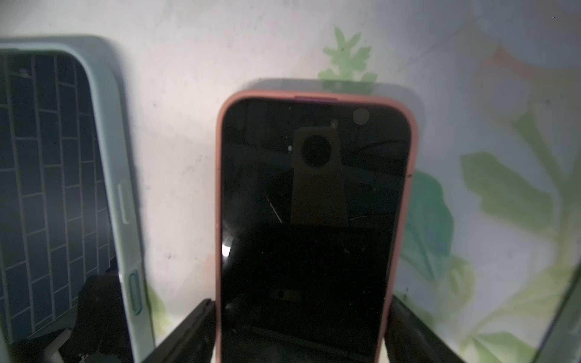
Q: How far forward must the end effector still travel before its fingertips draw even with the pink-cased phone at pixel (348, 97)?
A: 1.5 cm
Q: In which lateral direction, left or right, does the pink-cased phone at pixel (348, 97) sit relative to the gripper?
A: right
